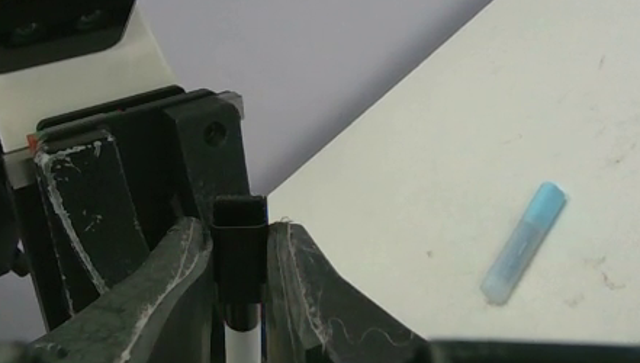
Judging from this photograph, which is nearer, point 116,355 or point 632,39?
point 116,355

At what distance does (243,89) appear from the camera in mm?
712

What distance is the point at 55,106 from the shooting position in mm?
184

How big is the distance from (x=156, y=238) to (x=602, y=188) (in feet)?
1.560

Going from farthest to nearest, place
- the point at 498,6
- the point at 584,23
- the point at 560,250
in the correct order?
the point at 498,6 → the point at 584,23 → the point at 560,250

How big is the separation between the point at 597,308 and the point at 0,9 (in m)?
0.481

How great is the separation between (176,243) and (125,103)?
0.086 metres

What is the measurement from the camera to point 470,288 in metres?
0.565

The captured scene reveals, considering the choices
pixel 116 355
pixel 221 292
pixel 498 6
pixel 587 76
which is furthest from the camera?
pixel 498 6

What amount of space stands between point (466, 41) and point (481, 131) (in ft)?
0.526

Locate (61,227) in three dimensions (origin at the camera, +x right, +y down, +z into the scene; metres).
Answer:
(-0.073, 0.013, 0.172)

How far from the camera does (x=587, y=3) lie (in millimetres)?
732

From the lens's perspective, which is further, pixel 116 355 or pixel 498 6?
pixel 498 6

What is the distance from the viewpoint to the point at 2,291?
672 millimetres

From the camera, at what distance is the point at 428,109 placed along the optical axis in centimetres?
73.8

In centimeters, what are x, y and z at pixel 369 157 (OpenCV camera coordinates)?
(5.4, -2.8, 72.9)

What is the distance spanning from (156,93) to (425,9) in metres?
0.653

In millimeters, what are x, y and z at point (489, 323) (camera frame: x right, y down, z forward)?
(136, 115, 535)

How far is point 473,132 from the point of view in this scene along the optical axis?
2.229 ft

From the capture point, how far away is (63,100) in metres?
0.185

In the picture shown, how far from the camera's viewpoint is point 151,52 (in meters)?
0.197

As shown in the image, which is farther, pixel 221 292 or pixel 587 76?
pixel 587 76

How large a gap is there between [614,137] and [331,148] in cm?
30.5
